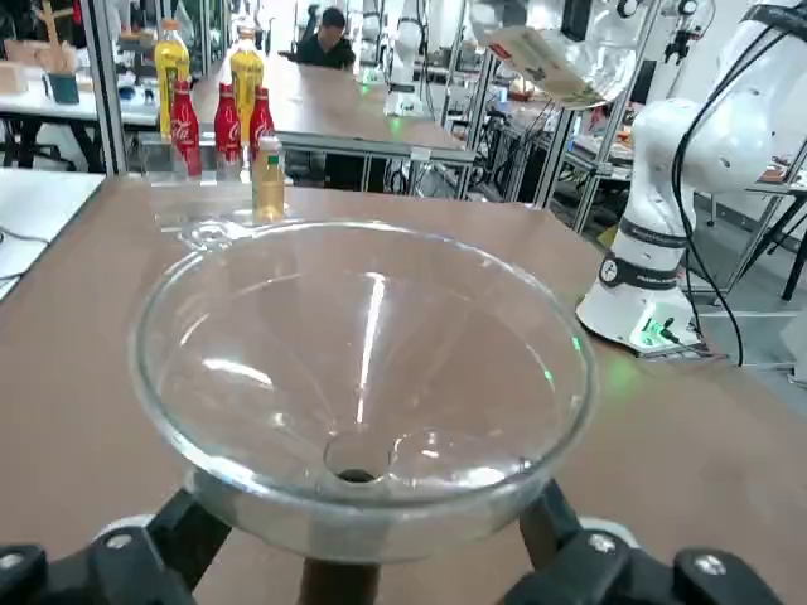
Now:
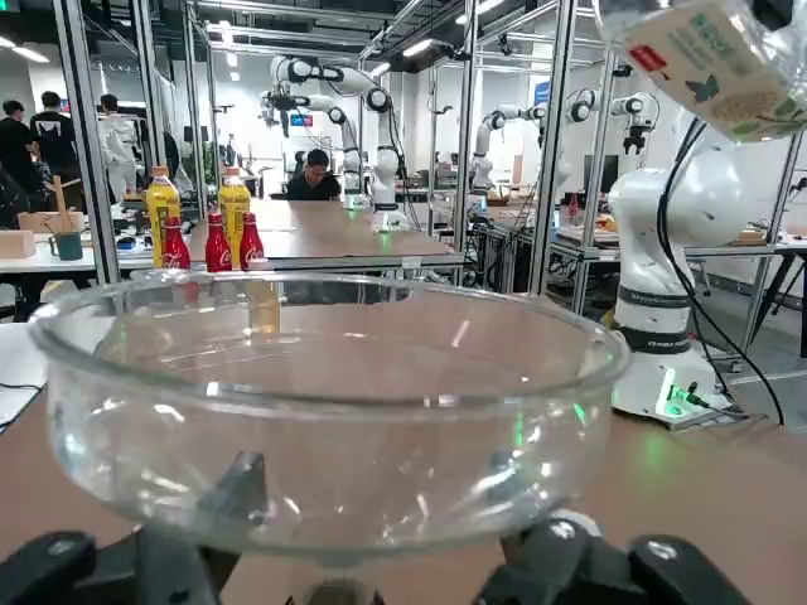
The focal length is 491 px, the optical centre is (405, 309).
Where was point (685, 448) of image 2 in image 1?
[648, 375]
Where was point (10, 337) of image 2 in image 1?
[10, 184]
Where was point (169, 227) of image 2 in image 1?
[178, 92]
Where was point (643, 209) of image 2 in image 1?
[663, 144]
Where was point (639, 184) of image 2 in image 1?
[666, 117]
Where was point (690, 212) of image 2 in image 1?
[708, 156]
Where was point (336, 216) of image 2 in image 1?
[347, 90]
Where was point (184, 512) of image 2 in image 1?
moved
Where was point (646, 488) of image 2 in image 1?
[604, 406]
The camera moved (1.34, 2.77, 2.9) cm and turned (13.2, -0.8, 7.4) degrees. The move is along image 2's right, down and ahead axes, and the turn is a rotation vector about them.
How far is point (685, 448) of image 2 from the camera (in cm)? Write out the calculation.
Match in image 1: (648, 375)
Lens distortion: small
Corrected for the turn = (648, 375) rotated by (-13.2, 0.8, -7.4) degrees = (684, 461)
Disparity in y = 461 − 448 = 13 px
Pixels from centre = 461 − 309 = 152 px
Depth = (focal length × move down − pixels from centre × move ahead) / disparity = (491 × 2.77 − 152 × 2.9) / 13 = (1360.07 − 440.8) / 13 = 919.27 / 13 = 70.7 cm
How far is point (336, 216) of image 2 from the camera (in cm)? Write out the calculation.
Match in image 1: (347, 90)
Lens distortion: small
Corrected for the turn = (347, 90) rotated by (-13.2, 0.8, -7.4) degrees = (339, 223)
Disparity in y = 223 − 216 = 7 px, too small to triangulate
Depth ≈ 292.9 cm
